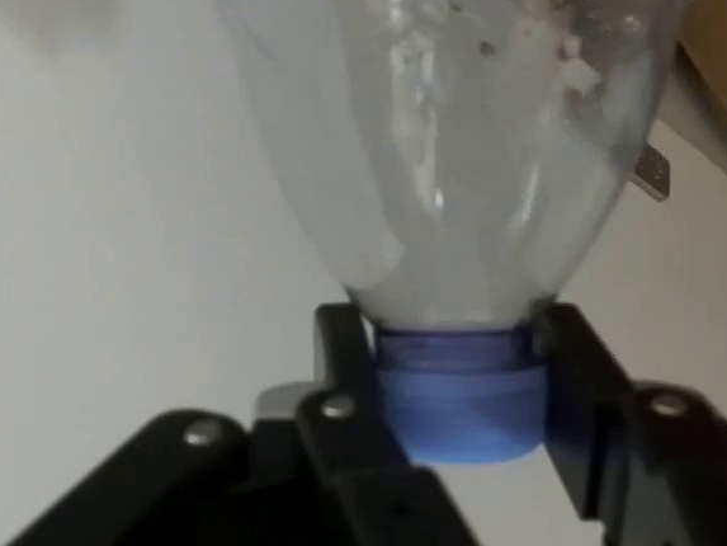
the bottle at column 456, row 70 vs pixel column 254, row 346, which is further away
pixel column 254, row 346

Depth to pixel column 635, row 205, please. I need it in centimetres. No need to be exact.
38 cm

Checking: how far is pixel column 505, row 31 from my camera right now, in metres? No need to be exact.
0.14 m

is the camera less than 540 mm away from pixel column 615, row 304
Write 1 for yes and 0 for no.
1

